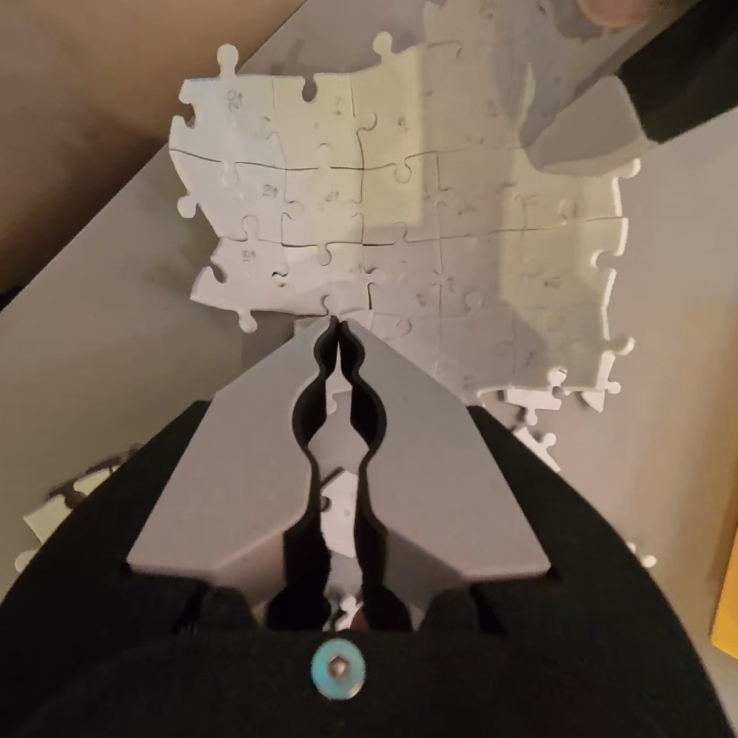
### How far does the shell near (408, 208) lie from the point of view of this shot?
~5.9 inches

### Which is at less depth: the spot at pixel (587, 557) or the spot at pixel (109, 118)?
the spot at pixel (587, 557)

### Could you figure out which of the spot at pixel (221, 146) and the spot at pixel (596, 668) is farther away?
the spot at pixel (221, 146)

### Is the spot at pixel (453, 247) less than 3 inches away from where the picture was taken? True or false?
false

